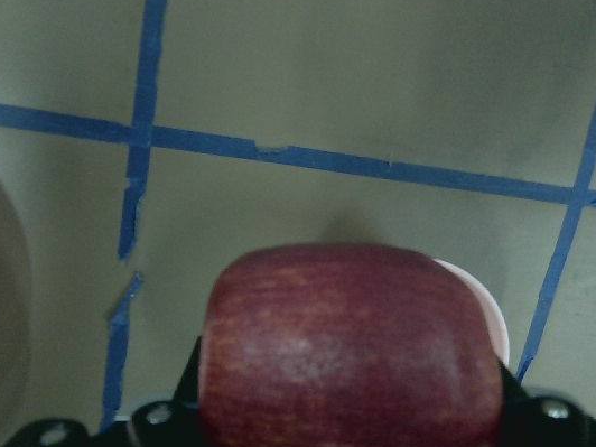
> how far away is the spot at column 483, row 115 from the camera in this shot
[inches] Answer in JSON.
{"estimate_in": 11.0}
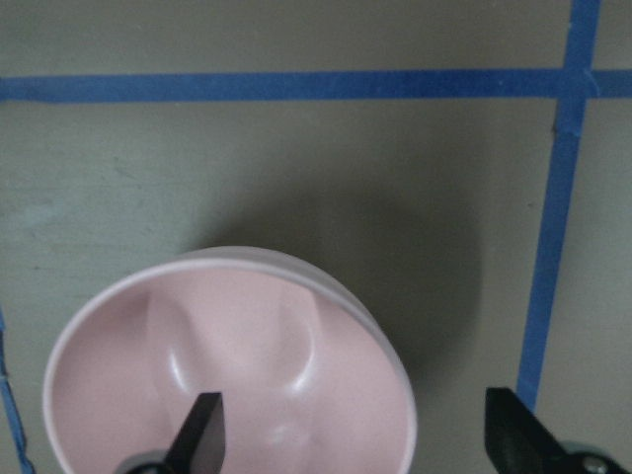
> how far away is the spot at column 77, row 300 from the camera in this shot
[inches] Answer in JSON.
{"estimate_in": 7.8}
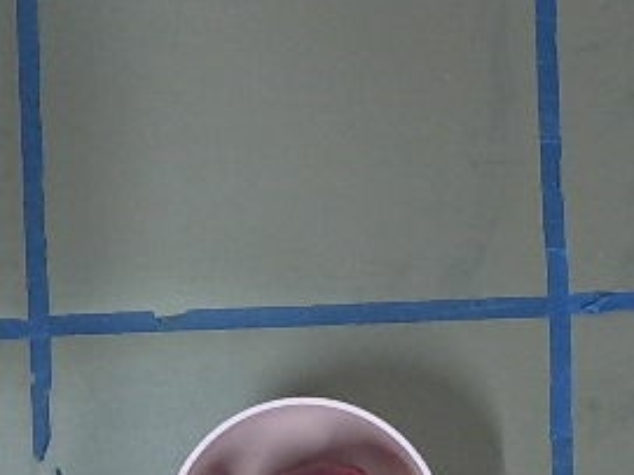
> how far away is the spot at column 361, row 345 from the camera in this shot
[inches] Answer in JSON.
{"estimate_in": 20.0}
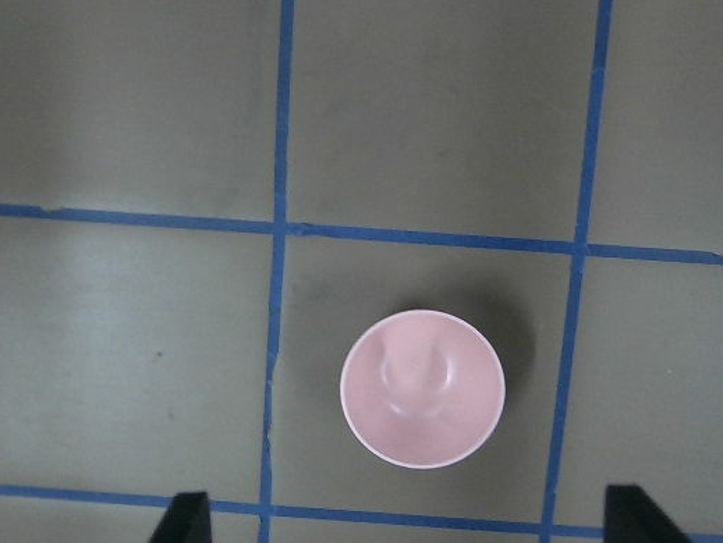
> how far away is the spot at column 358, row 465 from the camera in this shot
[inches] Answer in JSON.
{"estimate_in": 21.3}
